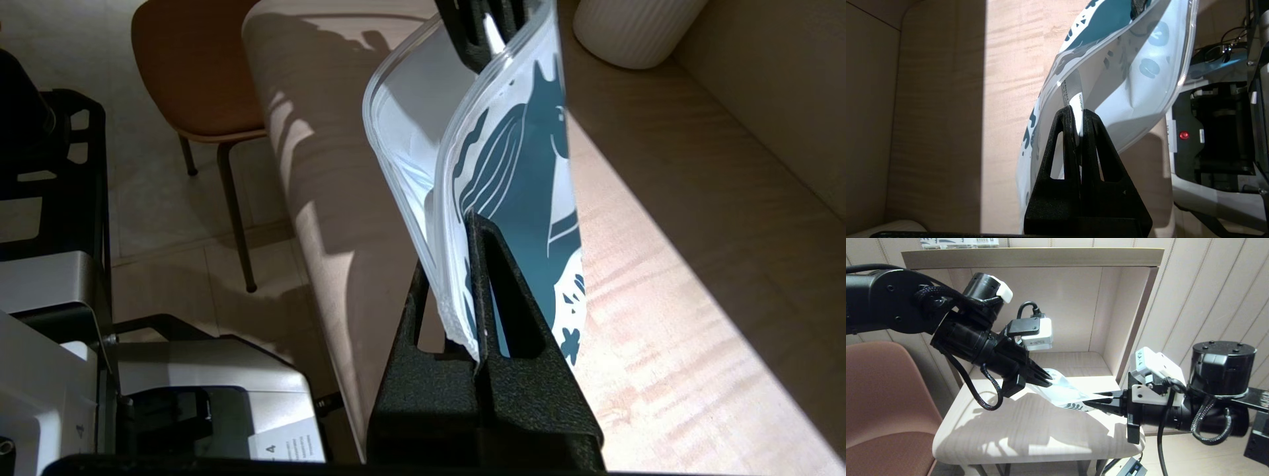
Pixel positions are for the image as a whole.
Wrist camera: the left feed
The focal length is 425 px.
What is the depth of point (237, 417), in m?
0.64
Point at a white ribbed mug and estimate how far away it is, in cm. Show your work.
Location: (628, 31)
Edge pixels: (575, 34), (683, 34)
Size in pixels = 683 − 575 = 108 px
Real size ≈ 8.7 cm
Distance from the camera = focal length × real size / size in pixels = 425 × 8.7 / 108 = 34.2 cm
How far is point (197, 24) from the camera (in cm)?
78.5
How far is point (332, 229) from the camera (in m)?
0.25
